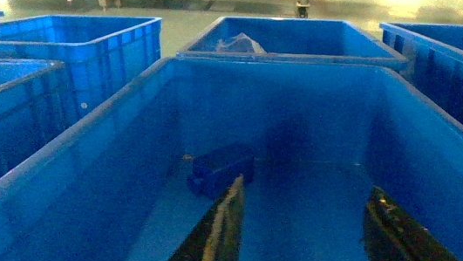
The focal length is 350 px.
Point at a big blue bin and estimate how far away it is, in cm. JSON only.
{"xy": [347, 46], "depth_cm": 87.5}
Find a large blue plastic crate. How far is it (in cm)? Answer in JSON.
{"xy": [105, 51], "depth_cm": 64.0}
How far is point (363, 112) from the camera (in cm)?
50.8
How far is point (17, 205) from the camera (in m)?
0.196
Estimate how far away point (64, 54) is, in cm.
56.7
